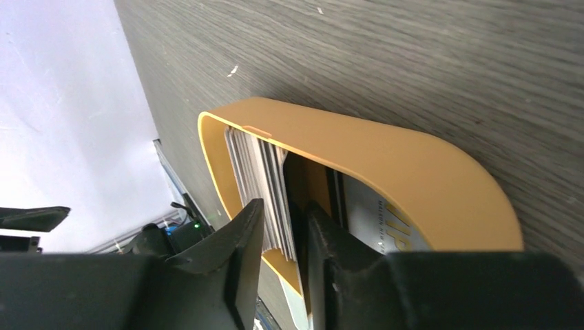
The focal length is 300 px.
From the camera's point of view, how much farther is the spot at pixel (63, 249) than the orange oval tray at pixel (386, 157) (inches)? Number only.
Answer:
27.5
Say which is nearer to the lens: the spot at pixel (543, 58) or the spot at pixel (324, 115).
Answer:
spot at pixel (543, 58)
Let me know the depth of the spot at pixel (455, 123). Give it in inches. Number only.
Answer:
3.9
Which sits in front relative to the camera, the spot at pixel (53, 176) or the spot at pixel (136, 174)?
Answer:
spot at pixel (53, 176)
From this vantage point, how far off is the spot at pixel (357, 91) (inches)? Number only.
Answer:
5.1
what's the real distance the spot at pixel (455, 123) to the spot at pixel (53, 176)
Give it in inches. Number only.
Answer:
32.8
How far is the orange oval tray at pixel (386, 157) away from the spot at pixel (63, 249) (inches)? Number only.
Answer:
38.1
